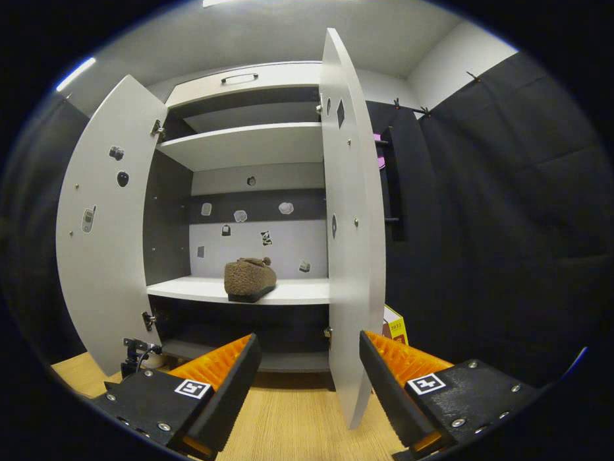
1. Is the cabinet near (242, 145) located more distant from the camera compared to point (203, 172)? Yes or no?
no
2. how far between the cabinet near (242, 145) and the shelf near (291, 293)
~48 cm
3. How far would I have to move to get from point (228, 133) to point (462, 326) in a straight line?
~116 cm
